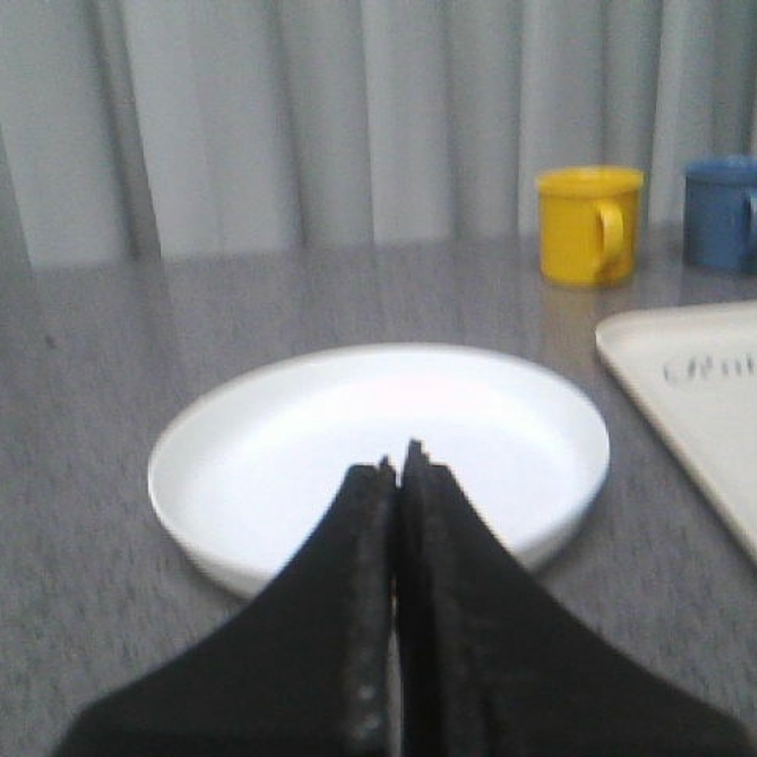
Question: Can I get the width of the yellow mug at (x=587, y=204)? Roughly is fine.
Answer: 7 cm

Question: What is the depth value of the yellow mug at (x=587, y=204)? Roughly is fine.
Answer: 54 cm

